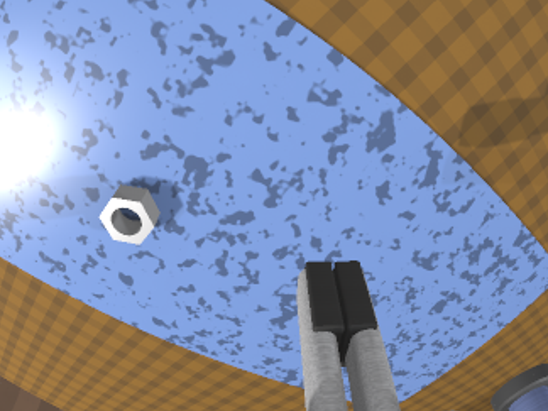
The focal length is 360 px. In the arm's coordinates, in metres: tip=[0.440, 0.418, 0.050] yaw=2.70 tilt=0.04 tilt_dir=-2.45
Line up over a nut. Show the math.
Nut: pixel (124, 224)
Where the gripper would land: (302, 173)
Error right in the picture ≈ -0.092 m
Error up in the picture ≈ -0.025 m
Picture right, in the arm's axes = (cos(yaw), sin(yaw)) = (cos(2.70), sin(2.70)) = (-0.904, 0.427)
Picture up, in the arm's axes = (-sin(yaw), cos(yaw)) = (-0.427, -0.904)
Move = error right × picture right + error up × picture up = -0.092 × (-0.904, 0.427) + (-0.025) × (-0.427, -0.904) = (0.094, -0.017) m
Goal = tip + move = (0.440, 0.418) + (0.094, -0.017) = (0.534, 0.401) m
Length of the move = √(0.094² + (-0.017)²) = 0.096 m
Lined up before moving (within 0.02 m)? 0.096 ≥ 0.02, so no
